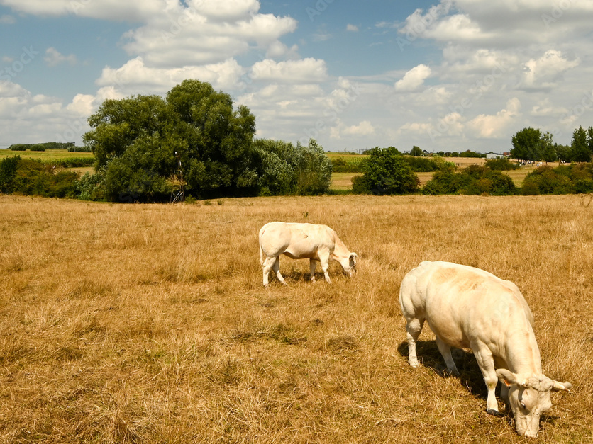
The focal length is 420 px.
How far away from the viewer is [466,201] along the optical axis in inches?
1497

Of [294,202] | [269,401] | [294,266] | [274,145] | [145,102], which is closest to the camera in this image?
[269,401]

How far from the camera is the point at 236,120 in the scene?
49.5 metres

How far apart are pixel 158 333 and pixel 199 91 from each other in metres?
46.5

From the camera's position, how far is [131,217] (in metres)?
22.1

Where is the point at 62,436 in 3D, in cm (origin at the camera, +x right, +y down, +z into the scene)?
(-248, 228, 436)

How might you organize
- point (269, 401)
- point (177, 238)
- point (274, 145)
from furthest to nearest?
point (274, 145), point (177, 238), point (269, 401)

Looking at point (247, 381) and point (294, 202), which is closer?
point (247, 381)

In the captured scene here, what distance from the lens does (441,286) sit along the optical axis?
530 centimetres

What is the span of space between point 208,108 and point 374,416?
154 ft

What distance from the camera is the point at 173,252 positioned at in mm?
13412

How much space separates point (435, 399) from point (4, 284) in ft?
31.2

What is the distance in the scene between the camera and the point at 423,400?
17.2 ft

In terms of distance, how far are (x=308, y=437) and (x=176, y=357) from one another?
2419 mm

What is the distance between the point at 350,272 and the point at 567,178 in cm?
6218

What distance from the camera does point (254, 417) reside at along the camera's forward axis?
4680mm

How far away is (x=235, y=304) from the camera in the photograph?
8865mm

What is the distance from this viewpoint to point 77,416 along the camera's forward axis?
4.68 metres

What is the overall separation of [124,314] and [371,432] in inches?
208

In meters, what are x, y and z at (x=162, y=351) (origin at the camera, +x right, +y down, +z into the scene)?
(-2.06, 1.99, 6.38)

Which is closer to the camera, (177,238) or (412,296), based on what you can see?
(412,296)

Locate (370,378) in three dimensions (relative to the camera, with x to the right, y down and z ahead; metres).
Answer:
(0.99, 2.11, 5.75)
